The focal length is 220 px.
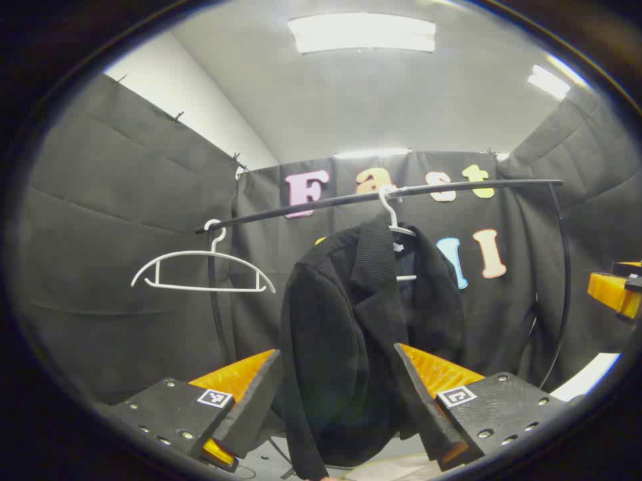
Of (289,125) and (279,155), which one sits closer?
(289,125)

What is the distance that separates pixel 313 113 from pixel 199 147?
4.657ft

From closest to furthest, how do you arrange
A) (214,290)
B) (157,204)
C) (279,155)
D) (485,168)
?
(214,290), (157,204), (485,168), (279,155)

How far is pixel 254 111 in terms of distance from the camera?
1.891 meters

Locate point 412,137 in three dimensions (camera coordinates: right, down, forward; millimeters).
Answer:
(1077, -1408, 2121)

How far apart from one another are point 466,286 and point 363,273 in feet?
2.680

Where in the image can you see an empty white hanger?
[202,270]

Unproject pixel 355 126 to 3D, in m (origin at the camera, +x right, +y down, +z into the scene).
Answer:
(0.372, -1.491, 2.117)

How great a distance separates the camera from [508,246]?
0.779 meters

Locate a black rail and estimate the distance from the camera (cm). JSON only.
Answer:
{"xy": [393, 194], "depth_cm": 40.6}

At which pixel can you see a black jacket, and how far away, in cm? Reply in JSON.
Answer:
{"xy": [349, 334], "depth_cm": 24.2}

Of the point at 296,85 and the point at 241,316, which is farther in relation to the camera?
the point at 296,85

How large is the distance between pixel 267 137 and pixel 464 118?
2364mm

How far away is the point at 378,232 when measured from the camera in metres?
0.330

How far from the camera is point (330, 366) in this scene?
0.231 m

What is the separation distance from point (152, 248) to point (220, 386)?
3.063 feet

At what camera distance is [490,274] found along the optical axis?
0.777m

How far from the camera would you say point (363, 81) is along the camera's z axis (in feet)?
4.881

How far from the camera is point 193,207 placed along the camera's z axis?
1030 mm

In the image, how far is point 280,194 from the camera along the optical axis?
54.11 inches
